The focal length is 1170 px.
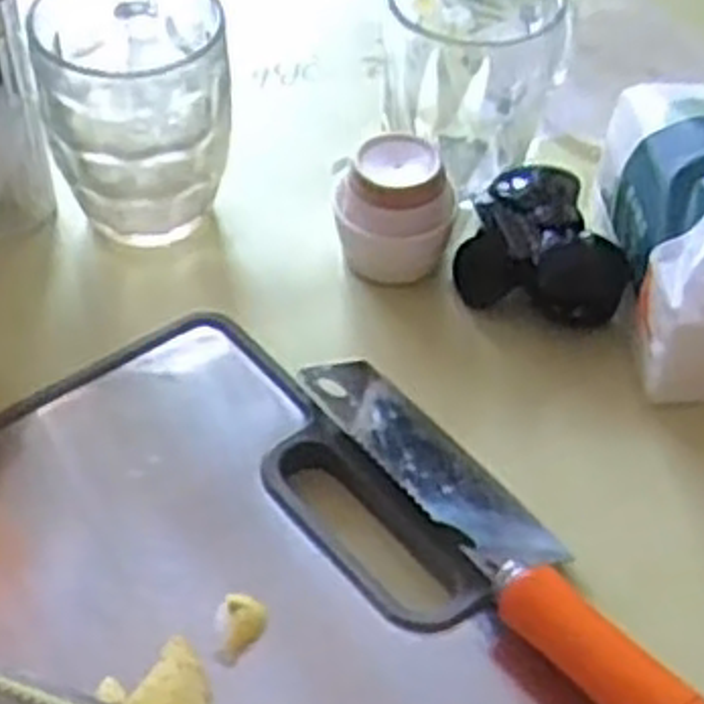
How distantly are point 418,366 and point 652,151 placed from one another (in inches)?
4.95

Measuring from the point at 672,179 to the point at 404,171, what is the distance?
4.19 inches

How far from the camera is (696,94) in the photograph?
1.645ft

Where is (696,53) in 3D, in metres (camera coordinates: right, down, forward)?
(0.180, -0.154, 0.627)

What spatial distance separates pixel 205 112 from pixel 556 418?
0.187 m

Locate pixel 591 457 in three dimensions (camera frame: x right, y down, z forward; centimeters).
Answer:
(9.1, 4.0, 44.1)

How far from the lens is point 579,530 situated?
423 millimetres

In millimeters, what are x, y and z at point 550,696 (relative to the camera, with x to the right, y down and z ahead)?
(64, 111, 367)

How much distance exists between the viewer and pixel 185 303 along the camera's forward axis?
0.504 m

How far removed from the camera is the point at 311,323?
49.7 centimetres

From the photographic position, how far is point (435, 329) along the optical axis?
0.496 meters

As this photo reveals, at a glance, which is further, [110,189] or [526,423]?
[110,189]

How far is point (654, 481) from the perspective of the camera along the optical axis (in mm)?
435

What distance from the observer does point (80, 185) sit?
1.637 ft

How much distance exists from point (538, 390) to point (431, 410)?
46 millimetres

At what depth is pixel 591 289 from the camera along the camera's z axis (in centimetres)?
49.7

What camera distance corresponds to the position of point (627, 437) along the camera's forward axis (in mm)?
453

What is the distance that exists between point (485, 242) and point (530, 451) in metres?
0.103

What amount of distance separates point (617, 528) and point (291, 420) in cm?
12.9
